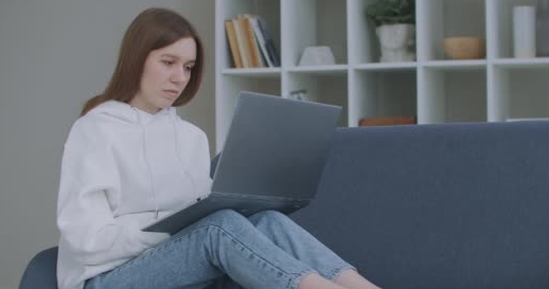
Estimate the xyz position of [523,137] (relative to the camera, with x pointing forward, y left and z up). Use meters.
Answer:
(2.35, -0.63, 0.02)

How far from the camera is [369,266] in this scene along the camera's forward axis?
7.97 ft

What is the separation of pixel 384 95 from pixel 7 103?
1.98 m

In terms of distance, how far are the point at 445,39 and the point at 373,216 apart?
54.6 inches

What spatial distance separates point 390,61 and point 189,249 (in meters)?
1.88

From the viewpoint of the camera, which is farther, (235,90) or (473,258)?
(235,90)

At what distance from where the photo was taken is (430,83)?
3668 millimetres

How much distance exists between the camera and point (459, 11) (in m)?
3.86

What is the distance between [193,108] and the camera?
4.34 metres

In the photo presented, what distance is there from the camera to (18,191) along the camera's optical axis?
4.70 metres

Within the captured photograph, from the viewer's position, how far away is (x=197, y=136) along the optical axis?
251cm

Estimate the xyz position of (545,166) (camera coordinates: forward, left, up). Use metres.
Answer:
(2.32, -0.68, -0.06)

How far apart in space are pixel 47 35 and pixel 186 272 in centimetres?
289

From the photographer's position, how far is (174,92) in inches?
93.8

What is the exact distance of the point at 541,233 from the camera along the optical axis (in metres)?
2.29

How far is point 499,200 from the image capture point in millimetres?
2341

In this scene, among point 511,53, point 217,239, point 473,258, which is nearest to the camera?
point 217,239

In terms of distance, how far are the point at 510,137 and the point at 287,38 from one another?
1.63 meters

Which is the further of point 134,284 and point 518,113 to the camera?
point 518,113

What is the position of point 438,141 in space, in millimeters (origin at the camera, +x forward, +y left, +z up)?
(2426, -429, 8)

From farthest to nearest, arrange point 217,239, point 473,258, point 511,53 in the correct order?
point 511,53 → point 473,258 → point 217,239

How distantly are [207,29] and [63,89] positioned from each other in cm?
84

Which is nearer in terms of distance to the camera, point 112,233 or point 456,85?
point 112,233
